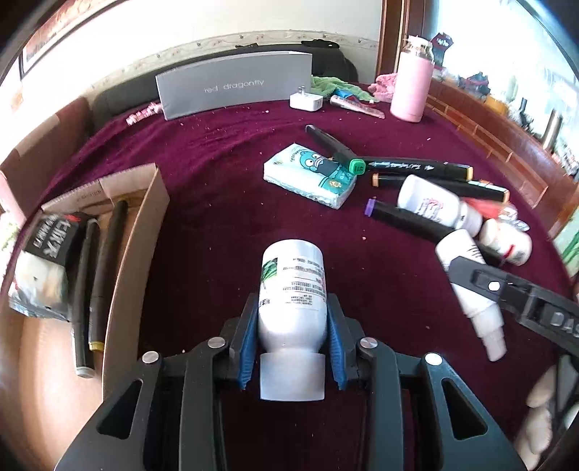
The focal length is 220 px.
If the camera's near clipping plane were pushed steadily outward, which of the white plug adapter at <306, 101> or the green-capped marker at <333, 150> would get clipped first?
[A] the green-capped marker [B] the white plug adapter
A
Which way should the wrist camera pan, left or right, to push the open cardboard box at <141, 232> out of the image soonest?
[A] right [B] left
A
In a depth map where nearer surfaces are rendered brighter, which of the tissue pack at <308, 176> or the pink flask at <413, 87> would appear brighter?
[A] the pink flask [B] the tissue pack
B
